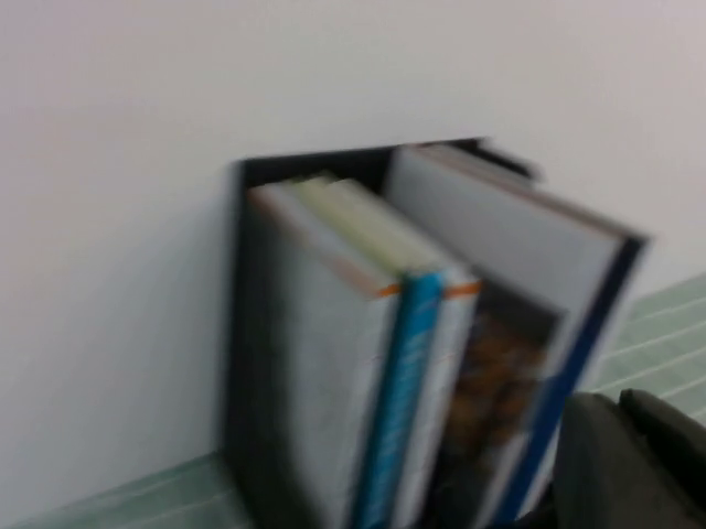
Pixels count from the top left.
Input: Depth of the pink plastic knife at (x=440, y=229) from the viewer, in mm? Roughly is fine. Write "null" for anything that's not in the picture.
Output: null
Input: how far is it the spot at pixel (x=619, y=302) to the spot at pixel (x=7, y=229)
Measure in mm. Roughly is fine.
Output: 395 millimetres
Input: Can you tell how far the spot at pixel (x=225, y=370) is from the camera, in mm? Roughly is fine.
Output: 582 millimetres
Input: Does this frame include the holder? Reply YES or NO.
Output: YES
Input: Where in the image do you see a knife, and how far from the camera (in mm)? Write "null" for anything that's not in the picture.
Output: null
